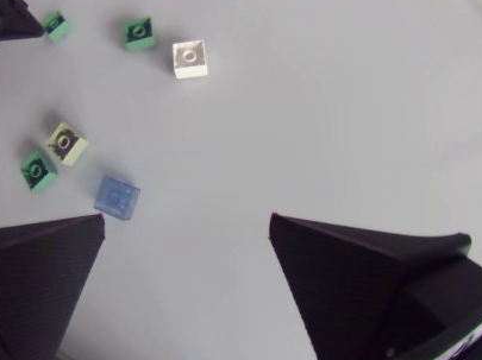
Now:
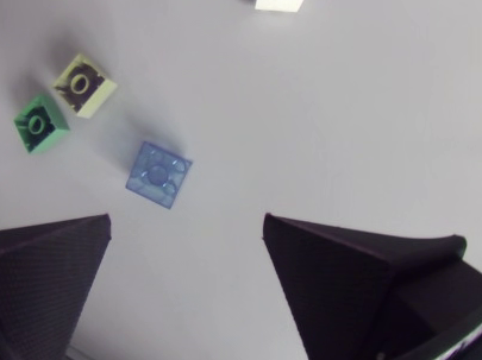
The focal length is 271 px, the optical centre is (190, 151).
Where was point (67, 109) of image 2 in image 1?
[56, 160]
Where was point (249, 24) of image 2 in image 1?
[175, 89]
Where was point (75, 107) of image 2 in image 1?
[61, 157]
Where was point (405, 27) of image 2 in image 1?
[304, 62]
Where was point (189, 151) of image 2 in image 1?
[138, 182]
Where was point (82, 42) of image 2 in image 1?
[64, 113]
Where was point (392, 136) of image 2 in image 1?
[296, 150]
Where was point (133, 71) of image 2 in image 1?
[99, 132]
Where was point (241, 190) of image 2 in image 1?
[176, 206]
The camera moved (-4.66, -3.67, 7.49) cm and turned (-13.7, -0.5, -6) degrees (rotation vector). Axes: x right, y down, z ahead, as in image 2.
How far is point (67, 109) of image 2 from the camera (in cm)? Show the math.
In image 1: (56, 160)
Lens distortion: too large to triangulate
Estimated depth ~ 18.9 cm
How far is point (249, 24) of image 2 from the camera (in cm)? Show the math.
In image 1: (175, 89)
Lens distortion: too large to triangulate
Estimated depth ~ 17.4 cm
